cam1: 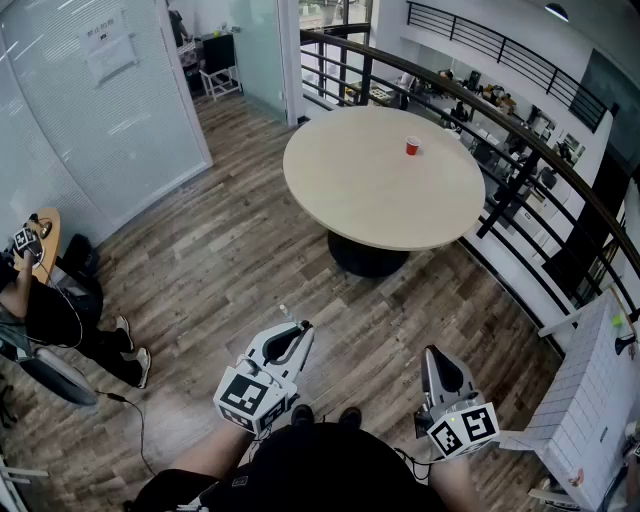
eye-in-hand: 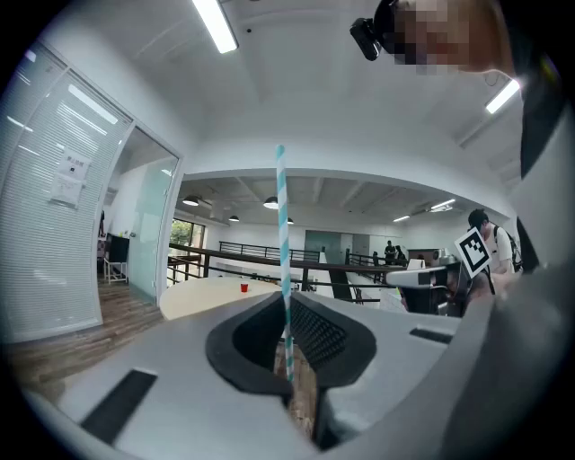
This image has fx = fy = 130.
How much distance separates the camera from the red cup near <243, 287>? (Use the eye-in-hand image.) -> Roughly 1.03 m.
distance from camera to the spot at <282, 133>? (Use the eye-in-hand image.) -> Roughly 1.80 m.
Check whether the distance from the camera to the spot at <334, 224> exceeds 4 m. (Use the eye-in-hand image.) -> Yep.
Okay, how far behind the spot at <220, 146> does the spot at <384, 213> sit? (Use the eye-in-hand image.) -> Roughly 4.94 m.
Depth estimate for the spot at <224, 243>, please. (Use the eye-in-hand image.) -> Roughly 8.13 m.
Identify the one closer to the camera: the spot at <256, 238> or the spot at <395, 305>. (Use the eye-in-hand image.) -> The spot at <395, 305>.
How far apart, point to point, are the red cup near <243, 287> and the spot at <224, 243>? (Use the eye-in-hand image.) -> Roughly 7.96 m.
